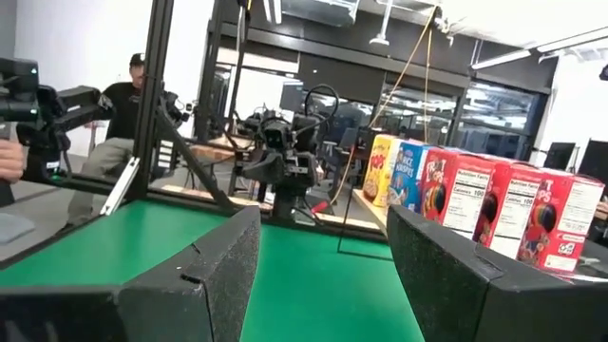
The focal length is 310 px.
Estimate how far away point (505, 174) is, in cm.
32.1
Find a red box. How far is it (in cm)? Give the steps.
Location: (568, 194)
Endpoints: (531, 213), (587, 230)
Apparent size = √((587 - 531)² + (230 - 213)²) = 59 px
True size ≈ 6.6 cm
Distance from the camera = focal length · true size / apparent size = 310 · 6.6 / 59 = 34.7 cm
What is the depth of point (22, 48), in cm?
309.8
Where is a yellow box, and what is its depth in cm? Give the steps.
Location: (385, 147)
Endpoints: (372, 202), (389, 136)
Apparent size = √((389 - 372)² + (202 - 136)²) = 68 px
True size ≈ 12.4 cm
Distance from the camera = focal length · true size / apparent size = 310 · 12.4 / 68 = 56.5 cm
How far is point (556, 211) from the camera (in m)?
0.342
